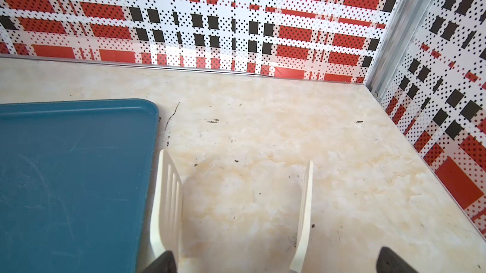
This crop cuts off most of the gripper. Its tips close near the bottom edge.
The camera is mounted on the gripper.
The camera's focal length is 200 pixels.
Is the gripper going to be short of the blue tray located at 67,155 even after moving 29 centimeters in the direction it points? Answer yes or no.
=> no
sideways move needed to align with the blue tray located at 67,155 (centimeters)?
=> 21.5 centimeters left
